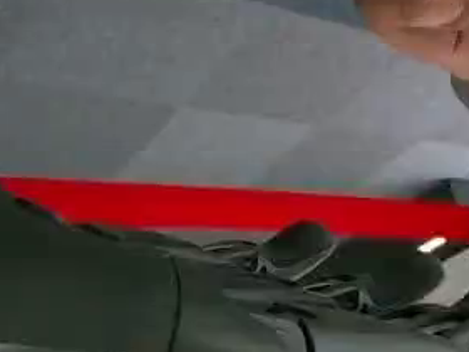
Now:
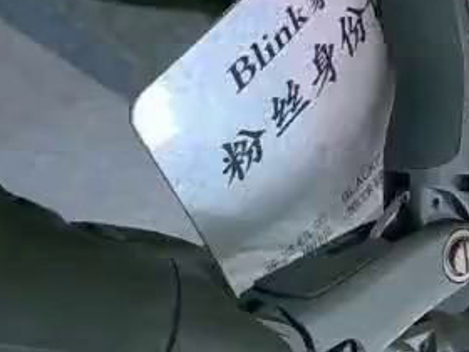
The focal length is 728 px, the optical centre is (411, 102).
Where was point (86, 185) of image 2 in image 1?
[104, 60]
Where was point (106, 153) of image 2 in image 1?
[105, 18]
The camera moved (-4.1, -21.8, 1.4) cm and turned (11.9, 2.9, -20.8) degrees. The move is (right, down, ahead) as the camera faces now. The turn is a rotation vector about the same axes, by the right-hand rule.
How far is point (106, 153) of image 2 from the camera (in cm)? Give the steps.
In image 1: (105, 18)
Lens distortion: small
With the camera's turn undone = (105, 18) rotated by (-11.9, -2.9, 20.8) degrees = (91, 56)
Disparity in y = 56 - 153 = -97 px
Pixels from centre = 56 - 102 = -46 px
Depth = (focal length * move down - pixels from centre * move ahead) / disparity = (728 * (-21.8) - (-46) * 1.4) / (-97) = (-15870.4 - (-64.4)) / (-97) = -15806 / (-97) = 162.9 cm
